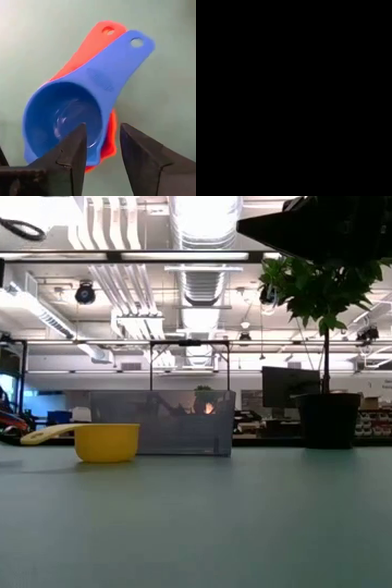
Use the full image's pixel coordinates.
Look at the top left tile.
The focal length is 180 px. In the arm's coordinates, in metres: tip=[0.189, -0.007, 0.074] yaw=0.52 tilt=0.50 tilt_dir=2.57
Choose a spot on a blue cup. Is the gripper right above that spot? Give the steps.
Blue cup: pixel (61, 116)
Spot straight below the gripper: (110, 126)
Error right in the picture ≈ -0.046 m
Error up in the picture ≈ 0.009 m
Picture right, in the arm's axes = (cos(yaw), sin(yaw)) = (cos(0.52), sin(0.52)) = (0.868, 0.497)
Picture up, in the arm's axes = (-sin(yaw), cos(yaw)) = (-0.497, 0.868)
Move = error right · picture right + error up · picture up = -0.046 · (0.868, 0.497) + 0.009 · (-0.497, 0.868) = (-0.044, -0.015) m
Target = tip + move = (0.189, -0.007) + (-0.044, -0.015) = (0.145, -0.022) m
Distance to move = √((-0.044)² + (-0.015)²) = 0.046 m
Lined up (within 0.02 m)? 0.046 ≥ 0.02, so no
